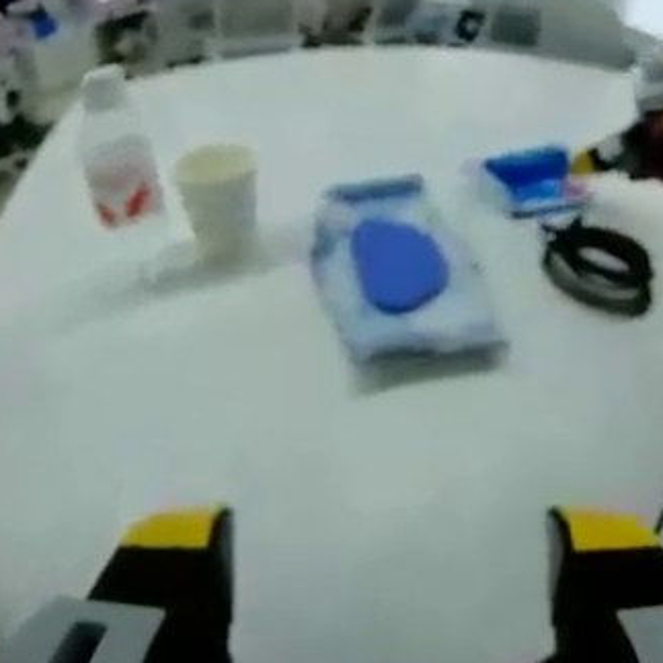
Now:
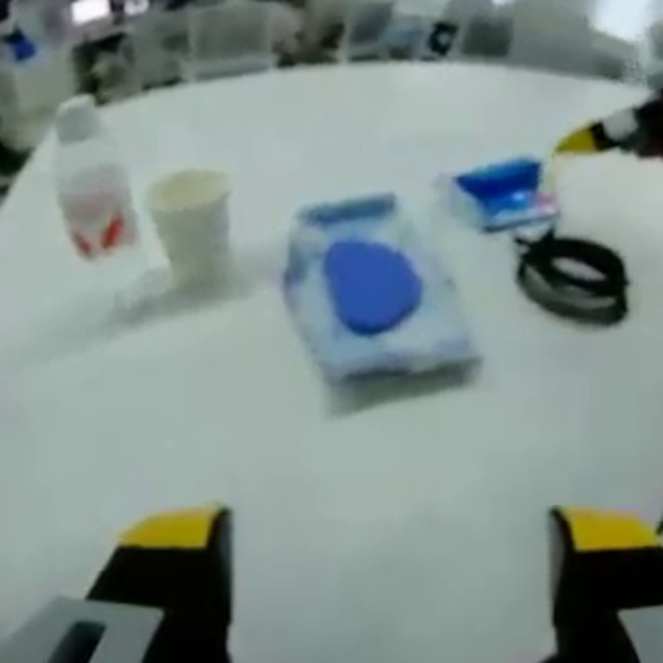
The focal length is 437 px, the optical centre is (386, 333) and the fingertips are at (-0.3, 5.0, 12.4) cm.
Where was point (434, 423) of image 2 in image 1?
[457, 406]
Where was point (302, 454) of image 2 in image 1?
[324, 433]
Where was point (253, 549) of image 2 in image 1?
[261, 538]
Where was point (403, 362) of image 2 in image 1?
[429, 343]
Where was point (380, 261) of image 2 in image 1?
[407, 242]
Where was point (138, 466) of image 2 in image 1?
[157, 440]
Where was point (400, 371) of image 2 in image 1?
[426, 352]
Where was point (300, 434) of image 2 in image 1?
[322, 413]
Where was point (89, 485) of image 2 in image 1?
[106, 457]
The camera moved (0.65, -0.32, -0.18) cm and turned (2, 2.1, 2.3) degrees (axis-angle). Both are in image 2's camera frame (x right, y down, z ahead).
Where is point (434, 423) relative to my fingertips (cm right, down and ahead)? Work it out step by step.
Same point in image 1: (457, 406)
Lens distortion: too large to triangulate
Depth ≈ 26.8 cm
Right of the camera ≈ 3.0 cm
Down from the camera ≈ 5.7 cm
From the fingertips = (right, down, depth) - fingertips = (3.0, 5.7, 26.8) - (-0.3, 5.0, 12.4) = (3.3, 0.7, 14.4) cm
Between the fingers? no
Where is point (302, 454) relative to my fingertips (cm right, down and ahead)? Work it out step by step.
Same point in image 1: (324, 433)
Lens distortion: small
Corrected for the turn = (324, 433) rotated by (-2, -2.1, -2.3) degrees = (311, 453)
Disparity in x = 311 - 302 = 9 px, too small to triangulate
Depth ≈ 24.7 cm
Right of the camera ≈ -4.9 cm
Down from the camera ≈ 7.1 cm
From the fingertips = (right, down, depth) - fingertips = (-4.9, 7.1, 24.7) - (-0.3, 5.0, 12.4) = (-4.6, 2.1, 12.3) cm
Between the fingers? no
